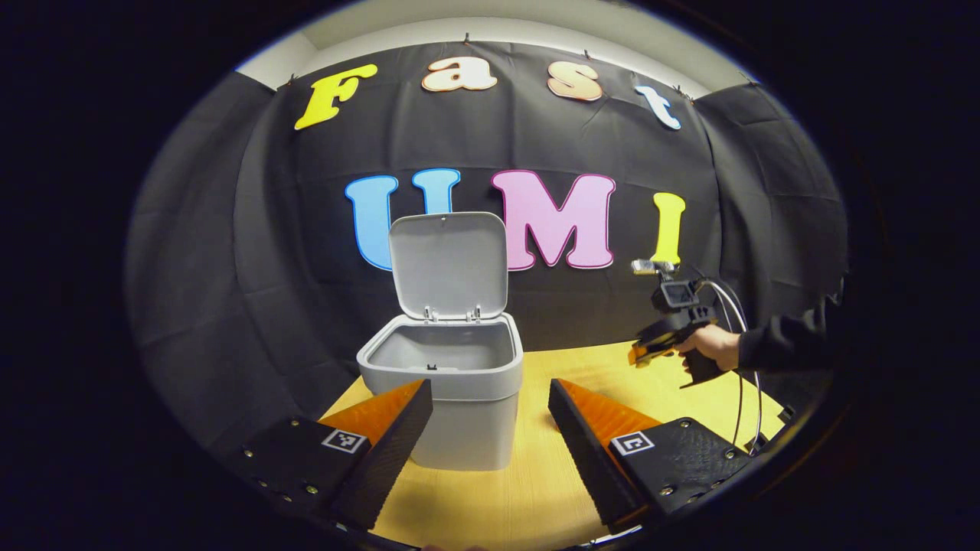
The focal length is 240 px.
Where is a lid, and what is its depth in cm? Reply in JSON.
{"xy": [447, 246], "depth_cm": 39.0}
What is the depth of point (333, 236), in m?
0.633
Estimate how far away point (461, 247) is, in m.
0.393
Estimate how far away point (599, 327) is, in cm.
77.7
